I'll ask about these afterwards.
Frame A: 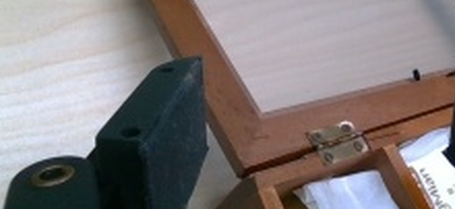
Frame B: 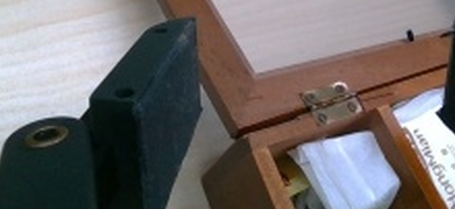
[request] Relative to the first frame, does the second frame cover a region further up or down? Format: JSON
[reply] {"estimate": "down"}
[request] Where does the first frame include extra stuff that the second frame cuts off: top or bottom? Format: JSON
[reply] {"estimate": "top"}
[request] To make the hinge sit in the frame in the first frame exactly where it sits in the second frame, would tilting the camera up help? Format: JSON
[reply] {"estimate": "no"}
